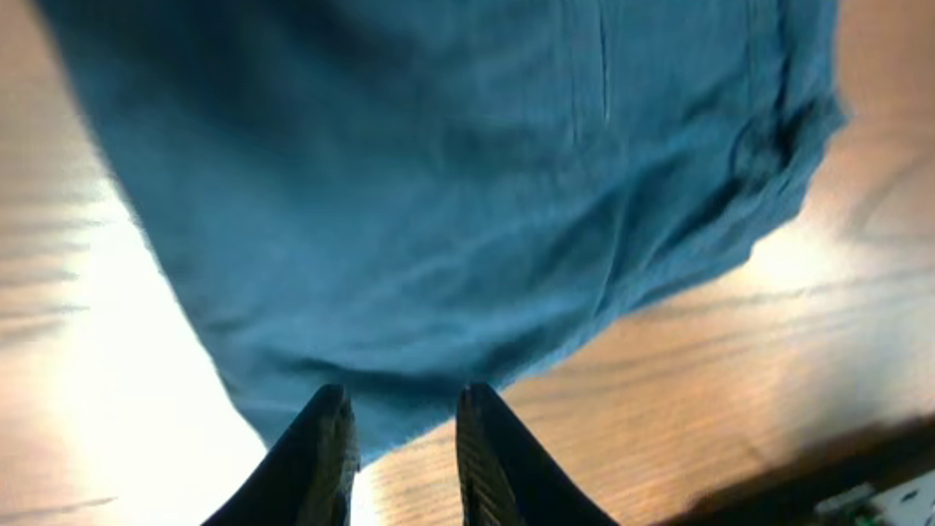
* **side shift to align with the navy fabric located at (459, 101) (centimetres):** right: 1.8
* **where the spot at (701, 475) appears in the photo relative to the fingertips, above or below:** below
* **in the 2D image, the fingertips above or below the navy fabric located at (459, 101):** below
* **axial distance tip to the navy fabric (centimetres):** 11.7
